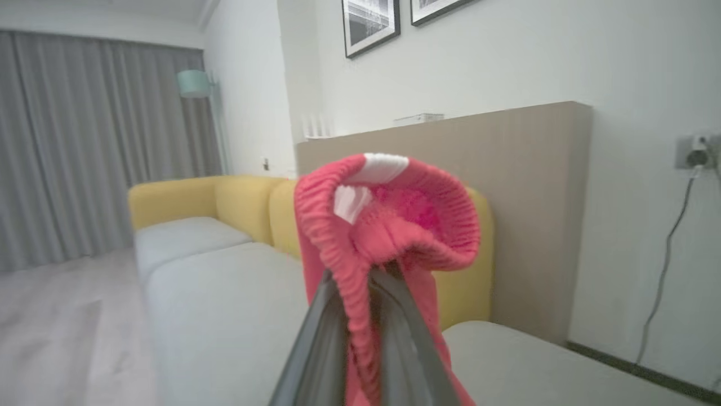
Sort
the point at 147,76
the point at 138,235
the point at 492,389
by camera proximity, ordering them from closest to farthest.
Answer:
1. the point at 492,389
2. the point at 138,235
3. the point at 147,76

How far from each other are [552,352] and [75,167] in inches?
148.57

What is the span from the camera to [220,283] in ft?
3.210

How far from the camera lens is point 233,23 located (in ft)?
7.380

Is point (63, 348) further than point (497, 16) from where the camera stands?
Yes

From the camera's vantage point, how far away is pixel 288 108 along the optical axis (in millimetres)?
1793

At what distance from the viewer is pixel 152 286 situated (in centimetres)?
112.0

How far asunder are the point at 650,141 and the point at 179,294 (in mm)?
1546

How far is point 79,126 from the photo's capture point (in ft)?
8.189

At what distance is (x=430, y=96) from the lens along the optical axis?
4.269 feet

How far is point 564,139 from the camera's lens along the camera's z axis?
2.308 ft

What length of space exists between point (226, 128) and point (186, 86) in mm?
513

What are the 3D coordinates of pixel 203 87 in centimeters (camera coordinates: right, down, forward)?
(-155.2, -126.4, 265.9)

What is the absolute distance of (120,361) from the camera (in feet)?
3.672

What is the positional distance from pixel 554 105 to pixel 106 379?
1.800 metres

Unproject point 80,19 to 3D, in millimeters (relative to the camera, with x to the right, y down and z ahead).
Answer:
(-2614, -1828, 2356)

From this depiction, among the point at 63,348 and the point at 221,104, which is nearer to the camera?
the point at 63,348

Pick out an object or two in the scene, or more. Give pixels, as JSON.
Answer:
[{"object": "red garment", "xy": [389, 226]}, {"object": "cable", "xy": [668, 252]}]
